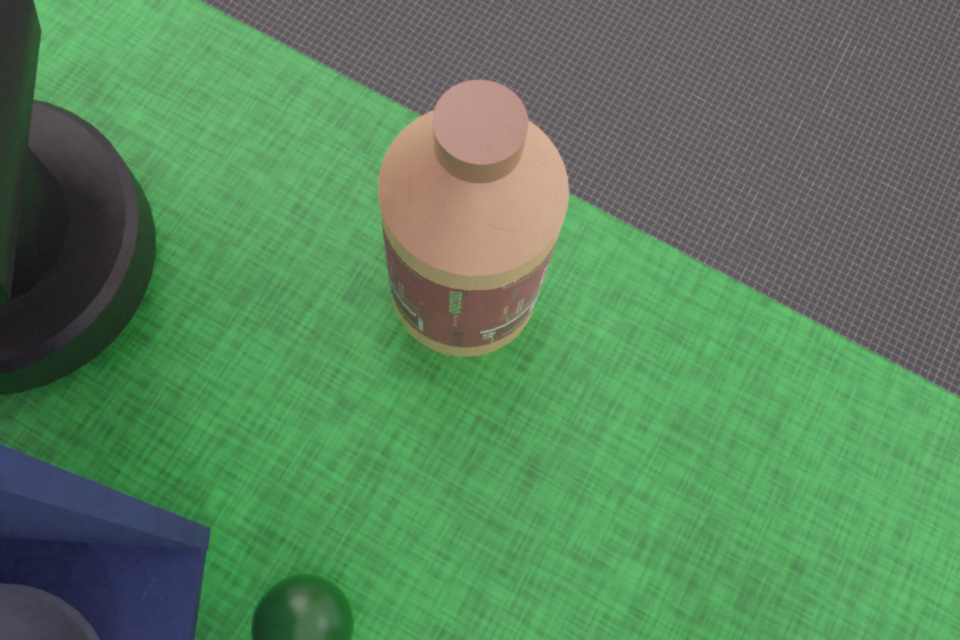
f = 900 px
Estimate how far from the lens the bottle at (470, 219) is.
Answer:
~11.8 in
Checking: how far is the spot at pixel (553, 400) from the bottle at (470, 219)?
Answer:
~5.2 in
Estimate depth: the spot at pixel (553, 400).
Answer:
~16.0 in
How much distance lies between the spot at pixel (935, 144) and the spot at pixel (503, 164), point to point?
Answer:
~42.4 in
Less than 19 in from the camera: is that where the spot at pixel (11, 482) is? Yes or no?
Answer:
yes
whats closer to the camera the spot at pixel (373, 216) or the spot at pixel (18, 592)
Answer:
the spot at pixel (18, 592)
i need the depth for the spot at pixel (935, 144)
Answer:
~46.0 in
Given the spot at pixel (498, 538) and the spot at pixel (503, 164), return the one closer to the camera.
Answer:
the spot at pixel (503, 164)
